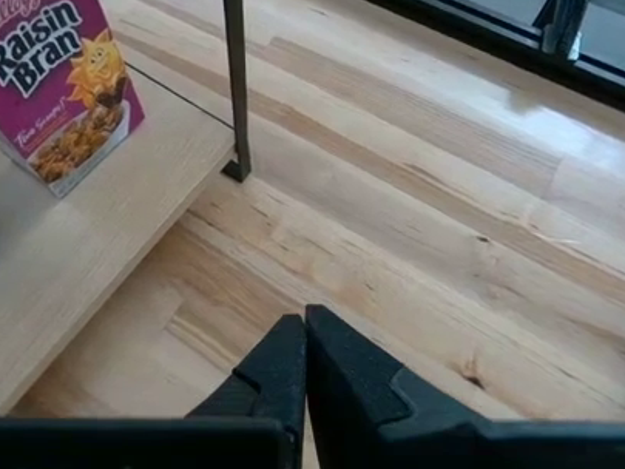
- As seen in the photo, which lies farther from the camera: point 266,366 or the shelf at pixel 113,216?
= shelf at pixel 113,216
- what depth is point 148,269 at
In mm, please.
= 309
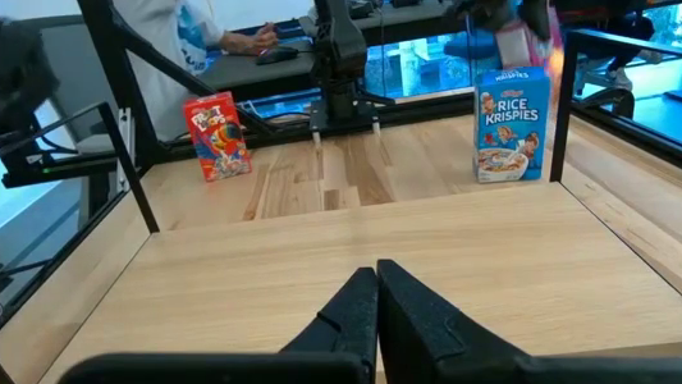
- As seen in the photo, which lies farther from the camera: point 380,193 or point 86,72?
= point 86,72
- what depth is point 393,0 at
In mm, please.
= 1210
